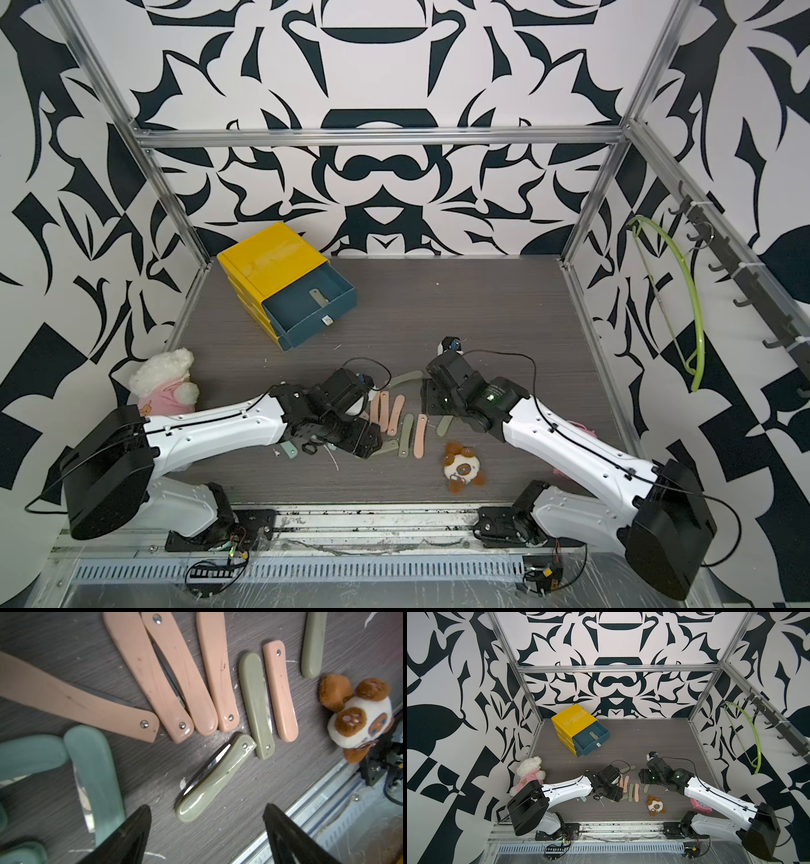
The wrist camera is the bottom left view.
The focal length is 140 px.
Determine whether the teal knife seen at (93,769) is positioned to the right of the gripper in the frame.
No.

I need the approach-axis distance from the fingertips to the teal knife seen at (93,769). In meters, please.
0.014 m.

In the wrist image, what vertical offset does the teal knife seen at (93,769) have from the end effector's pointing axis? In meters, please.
Up 0.024 m.

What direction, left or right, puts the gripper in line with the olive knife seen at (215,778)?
Right.

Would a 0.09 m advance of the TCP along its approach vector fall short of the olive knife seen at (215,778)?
No.

